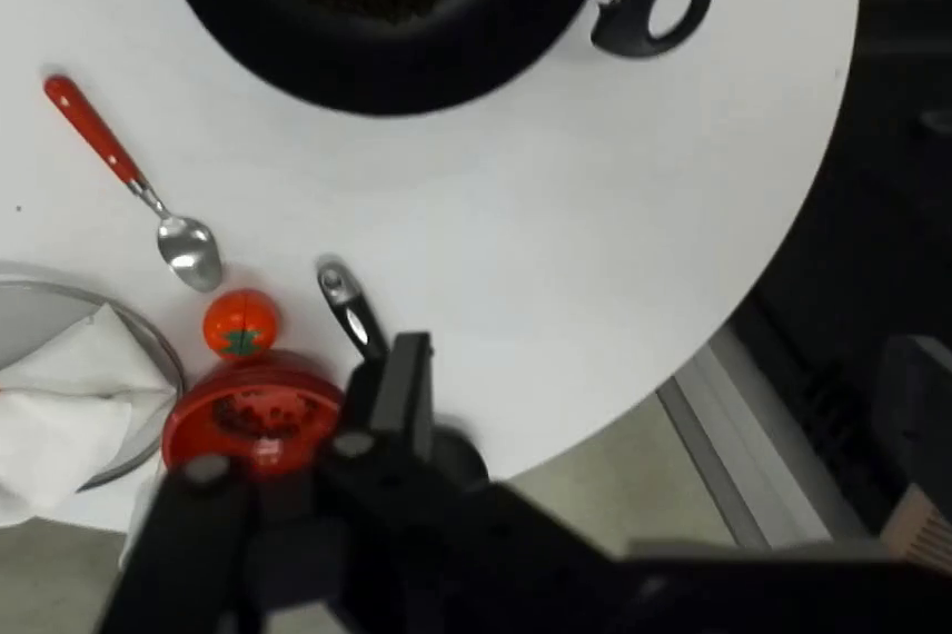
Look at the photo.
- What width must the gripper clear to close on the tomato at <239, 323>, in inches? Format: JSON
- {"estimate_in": 2.4}
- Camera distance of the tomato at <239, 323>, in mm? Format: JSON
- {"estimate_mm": 649}
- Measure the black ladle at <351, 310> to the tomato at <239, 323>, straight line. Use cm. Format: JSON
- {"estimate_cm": 8.9}
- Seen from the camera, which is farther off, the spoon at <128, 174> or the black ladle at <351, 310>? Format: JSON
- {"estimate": "black ladle"}
